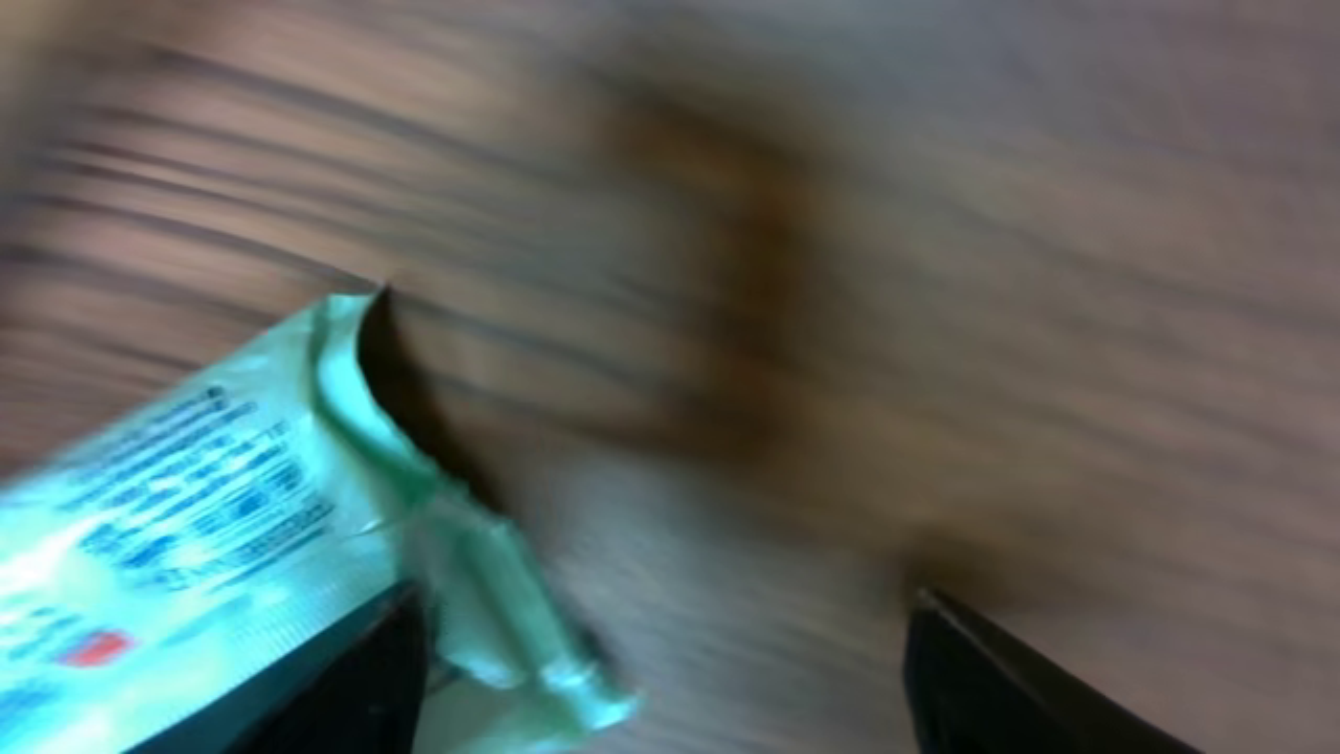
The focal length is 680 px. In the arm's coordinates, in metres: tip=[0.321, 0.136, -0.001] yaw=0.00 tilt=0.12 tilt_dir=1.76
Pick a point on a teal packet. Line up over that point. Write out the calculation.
Teal packet: at (212, 530)
Where the gripper would land: (664, 581)
Gap right in the image ~ -0.058 m
Gap up in the image ~ 0.017 m
Image right, in the arm's axes = (cos(yaw), sin(yaw)) = (cos(0.00), sin(0.00)) = (1.000, 0.000)
Image up, in the arm's axes = (-sin(yaw), cos(yaw)) = (0.000, 1.000)
Move = gap right * image right + gap up * image up = -0.058 * (1.000, 0.000) + 0.017 * (0.000, 1.000) = (-0.058, 0.017) m
Target = tip + move = (0.321, 0.136) + (-0.058, 0.017) = (0.263, 0.153) m
Length of the move = sqrt((-0.058)**2 + 0.017**2) = 0.060 m
Lined up to begin with (within 0.02 m)? 0.060 >= 0.02, so no
